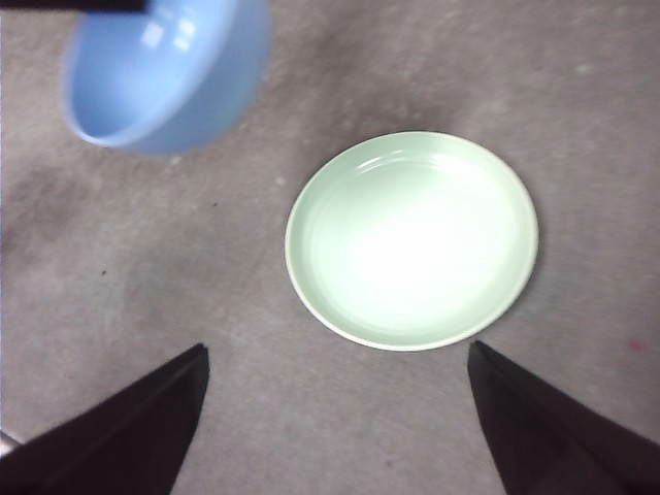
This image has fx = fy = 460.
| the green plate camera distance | 40.1 cm |
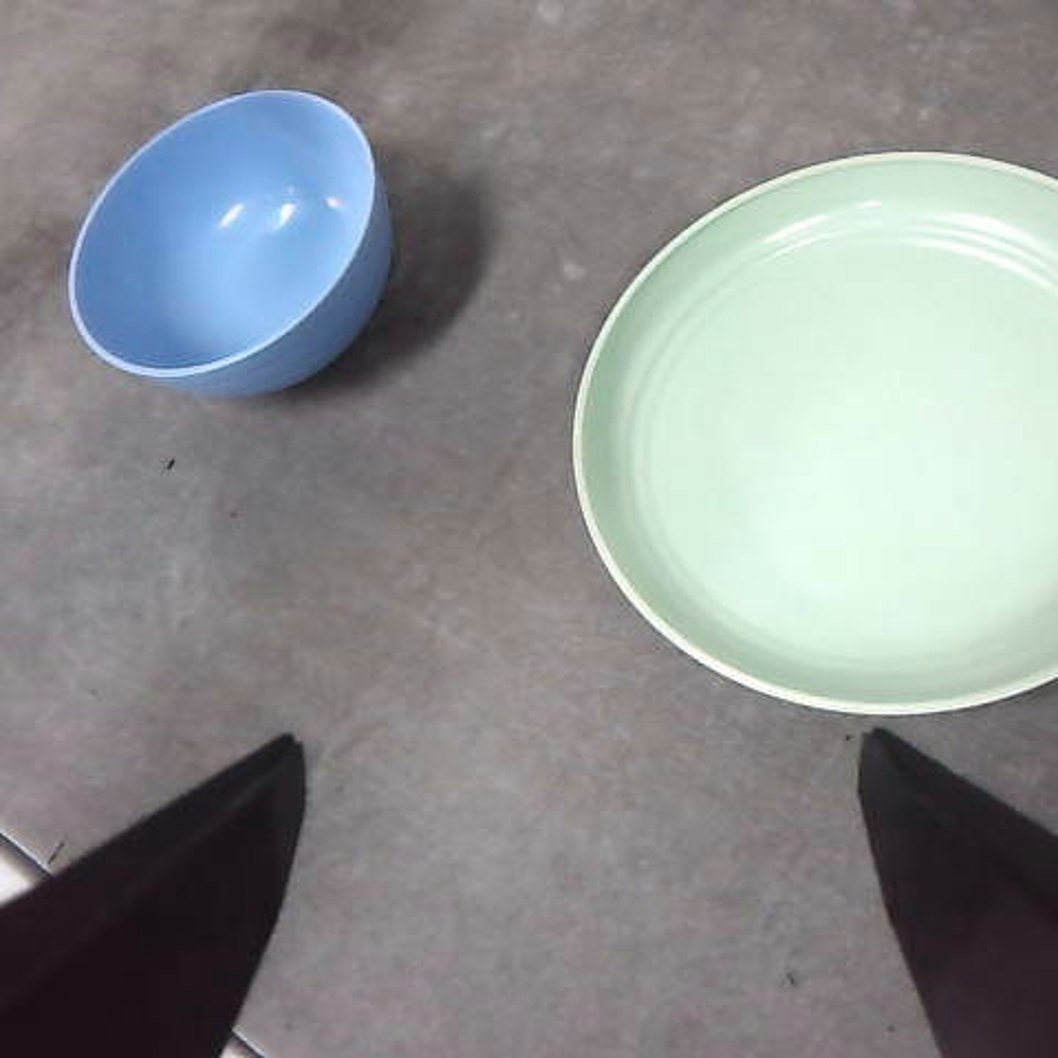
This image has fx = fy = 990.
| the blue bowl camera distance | 44.4 cm |
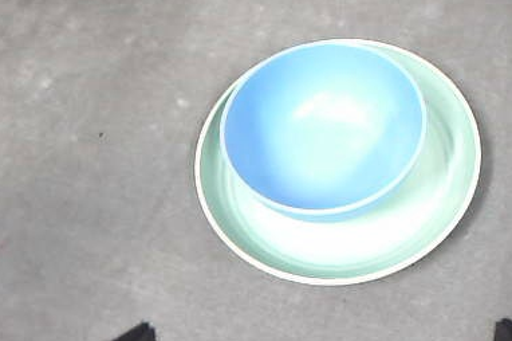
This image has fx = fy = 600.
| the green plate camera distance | 41.0 cm |
